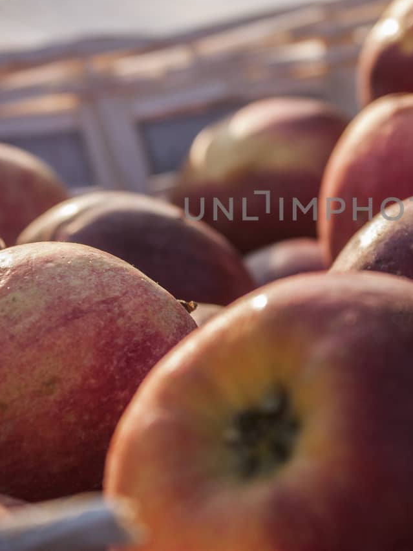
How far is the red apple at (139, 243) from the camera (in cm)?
62.0
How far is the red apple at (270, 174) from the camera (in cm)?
72.1
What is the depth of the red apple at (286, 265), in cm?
66.4
